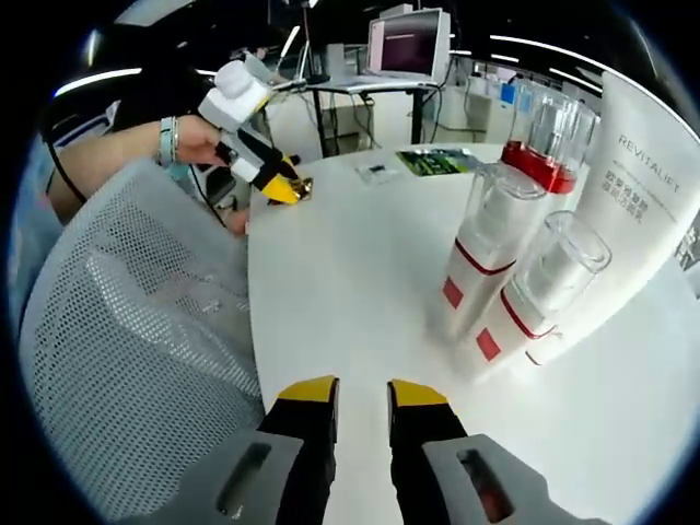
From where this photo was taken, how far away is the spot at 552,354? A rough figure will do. 0.09 m
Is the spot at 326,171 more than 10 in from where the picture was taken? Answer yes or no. yes
